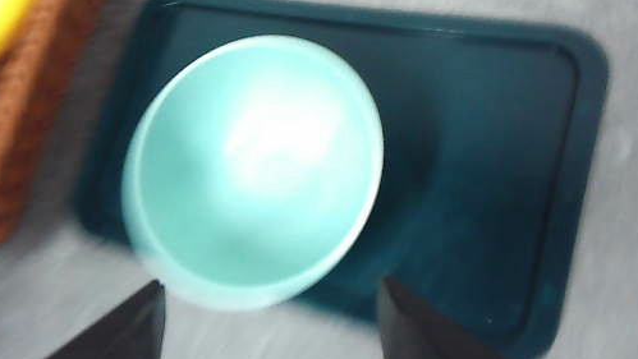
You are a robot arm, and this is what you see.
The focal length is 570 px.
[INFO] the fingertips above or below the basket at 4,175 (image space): below
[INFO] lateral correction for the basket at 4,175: left
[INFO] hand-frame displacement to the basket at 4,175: left 15.1 cm, down 5.6 cm and forward 20.1 cm
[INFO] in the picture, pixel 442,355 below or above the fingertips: below
